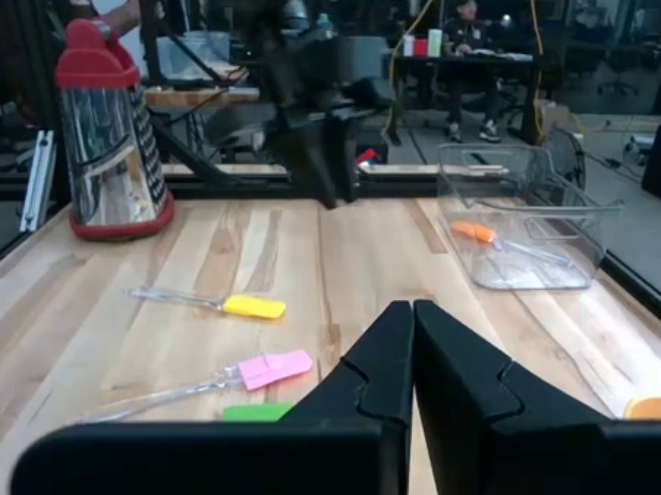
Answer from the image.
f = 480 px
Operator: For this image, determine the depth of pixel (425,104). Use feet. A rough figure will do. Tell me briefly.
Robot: Measured from the camera, pixel (425,104) is 13 feet away.
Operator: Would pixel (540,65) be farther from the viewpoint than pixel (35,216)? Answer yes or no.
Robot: yes
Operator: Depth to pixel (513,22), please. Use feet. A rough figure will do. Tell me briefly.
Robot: Pixel (513,22) is at a depth of 12 feet.
